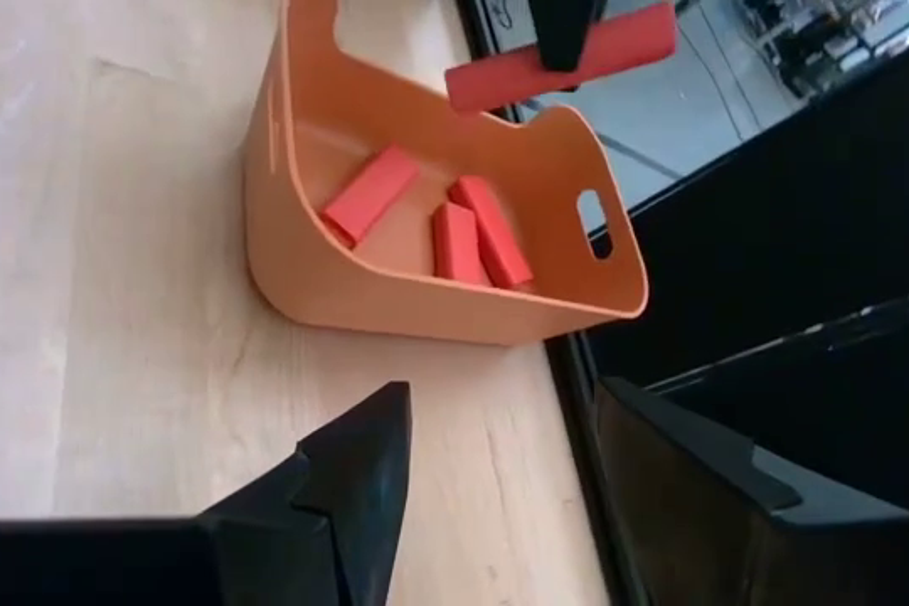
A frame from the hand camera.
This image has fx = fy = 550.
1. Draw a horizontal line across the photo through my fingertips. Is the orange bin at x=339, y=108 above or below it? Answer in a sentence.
In the photo, the orange bin at x=339, y=108 is above the fingertips.
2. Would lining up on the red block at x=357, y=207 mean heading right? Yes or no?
no
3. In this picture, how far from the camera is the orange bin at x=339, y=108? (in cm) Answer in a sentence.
The picture puts the orange bin at x=339, y=108 at a depth of 28.9 centimeters.
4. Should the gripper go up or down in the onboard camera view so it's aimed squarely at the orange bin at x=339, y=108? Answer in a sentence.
In the camera picture, the jaws need to travel toward the orange bin at x=339, y=108 by going up.
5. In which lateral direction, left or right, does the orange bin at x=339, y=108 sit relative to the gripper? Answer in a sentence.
To line up with the orange bin at x=339, y=108, the gripper must shift left.
